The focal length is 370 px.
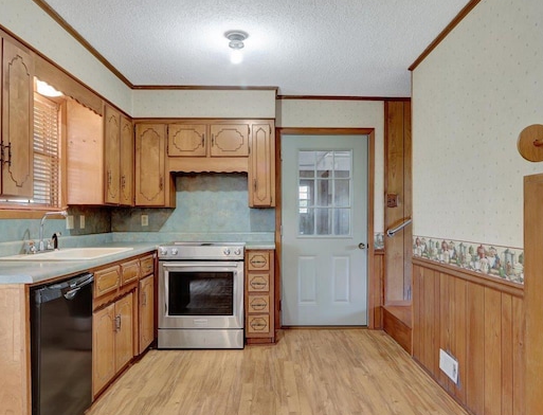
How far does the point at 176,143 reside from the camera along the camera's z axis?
11.9ft

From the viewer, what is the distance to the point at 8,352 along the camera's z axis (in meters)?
1.66

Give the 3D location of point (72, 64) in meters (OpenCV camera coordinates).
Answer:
(-1.36, -0.98, 2.60)

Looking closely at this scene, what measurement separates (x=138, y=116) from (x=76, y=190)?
0.96 metres

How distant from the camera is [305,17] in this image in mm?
2343

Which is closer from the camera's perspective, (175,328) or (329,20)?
(329,20)

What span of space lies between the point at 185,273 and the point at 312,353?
4.28 ft

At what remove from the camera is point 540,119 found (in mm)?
1628

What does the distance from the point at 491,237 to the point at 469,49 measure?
1.15m

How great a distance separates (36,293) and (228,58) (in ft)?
7.04

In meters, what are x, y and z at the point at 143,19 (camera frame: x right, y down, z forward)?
(-0.81, -1.20, 2.42)

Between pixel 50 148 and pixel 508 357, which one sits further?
pixel 50 148

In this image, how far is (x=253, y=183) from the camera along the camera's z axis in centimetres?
360

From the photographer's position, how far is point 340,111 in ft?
12.6

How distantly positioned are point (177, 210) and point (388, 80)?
244 centimetres

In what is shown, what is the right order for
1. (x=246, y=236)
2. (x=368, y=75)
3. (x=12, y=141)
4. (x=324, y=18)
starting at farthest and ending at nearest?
(x=246, y=236) > (x=368, y=75) > (x=324, y=18) > (x=12, y=141)

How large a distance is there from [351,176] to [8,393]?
317 cm

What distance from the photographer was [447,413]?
2136 mm

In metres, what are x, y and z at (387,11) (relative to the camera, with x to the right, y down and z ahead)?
(0.71, -1.20, 2.25)

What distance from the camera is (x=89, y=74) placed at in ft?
9.34

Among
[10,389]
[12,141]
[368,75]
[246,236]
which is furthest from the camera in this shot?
[246,236]

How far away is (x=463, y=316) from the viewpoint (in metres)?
2.20

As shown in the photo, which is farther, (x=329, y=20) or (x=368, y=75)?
(x=368, y=75)
